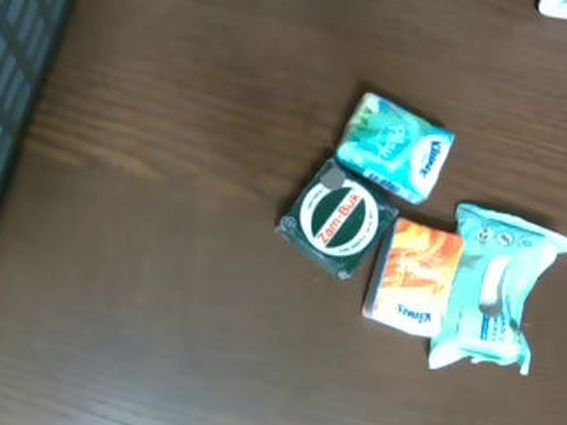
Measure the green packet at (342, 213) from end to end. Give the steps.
Actual span ~ 6.5 cm
Opposite edges: (309, 257), (365, 185)
Apparent span = sqrt((365 - 309)**2 + (257 - 185)**2) = 91 px
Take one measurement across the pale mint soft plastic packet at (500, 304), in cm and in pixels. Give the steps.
Actual span ~ 10.5 cm
Opposite edges: (490, 361), (517, 218)
Apparent span = sqrt((517 - 490)**2 + (361 - 218)**2) = 146 px
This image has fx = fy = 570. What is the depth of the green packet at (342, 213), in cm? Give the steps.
Distance = focal length * actual span / apparent span = 570 * 6.5 / 91 = 40.7 cm
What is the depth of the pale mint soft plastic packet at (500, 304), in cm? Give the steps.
Distance = focal length * actual span / apparent span = 570 * 10.5 / 146 = 41.0 cm
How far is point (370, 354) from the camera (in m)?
0.422
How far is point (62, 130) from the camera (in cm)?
41.8
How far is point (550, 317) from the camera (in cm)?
43.5
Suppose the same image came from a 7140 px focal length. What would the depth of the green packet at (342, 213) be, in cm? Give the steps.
Distance = focal length * actual span / apparent span = 7140 * 6.5 / 91 = 510.0 cm
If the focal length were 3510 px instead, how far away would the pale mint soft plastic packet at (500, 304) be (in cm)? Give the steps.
Distance = focal length * actual span / apparent span = 3510 * 10.5 / 146 = 252.4 cm
